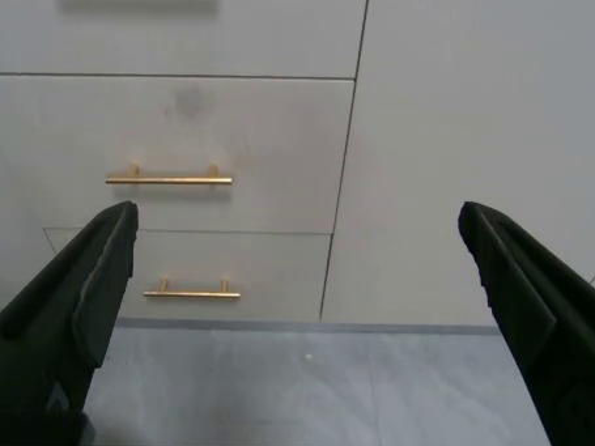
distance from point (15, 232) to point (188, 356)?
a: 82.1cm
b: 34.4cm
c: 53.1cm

b

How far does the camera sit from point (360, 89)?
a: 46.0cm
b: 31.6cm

a

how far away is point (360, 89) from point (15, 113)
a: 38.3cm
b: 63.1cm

a

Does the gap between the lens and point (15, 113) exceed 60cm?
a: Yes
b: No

b

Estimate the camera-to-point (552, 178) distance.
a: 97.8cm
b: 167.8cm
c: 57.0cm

c

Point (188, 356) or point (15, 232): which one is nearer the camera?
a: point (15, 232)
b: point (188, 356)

a

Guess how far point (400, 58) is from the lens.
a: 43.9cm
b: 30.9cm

a

